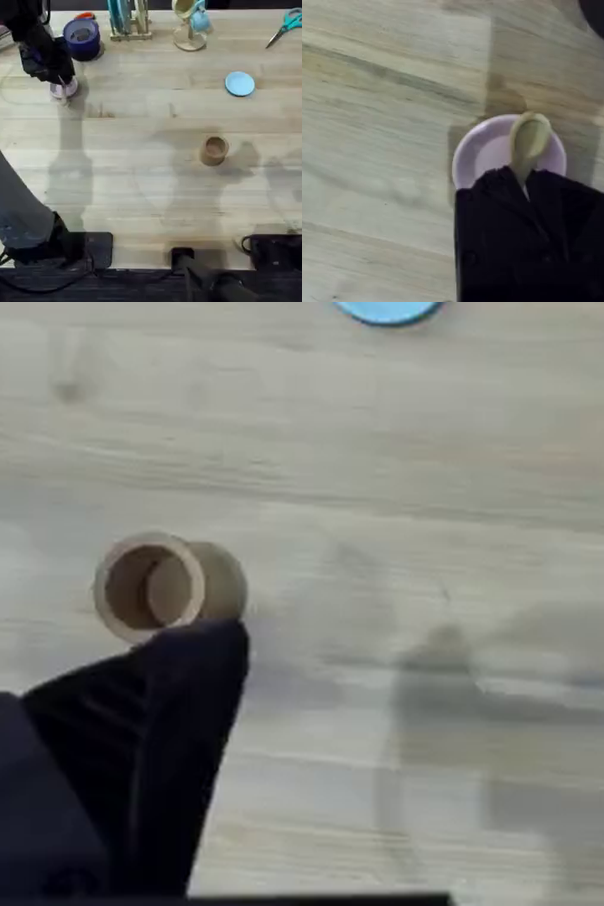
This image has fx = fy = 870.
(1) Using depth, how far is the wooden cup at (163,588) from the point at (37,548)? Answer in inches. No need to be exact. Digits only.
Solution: 3
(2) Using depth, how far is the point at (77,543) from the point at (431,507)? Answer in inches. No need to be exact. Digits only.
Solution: 8
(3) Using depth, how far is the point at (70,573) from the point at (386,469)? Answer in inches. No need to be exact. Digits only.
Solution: 8
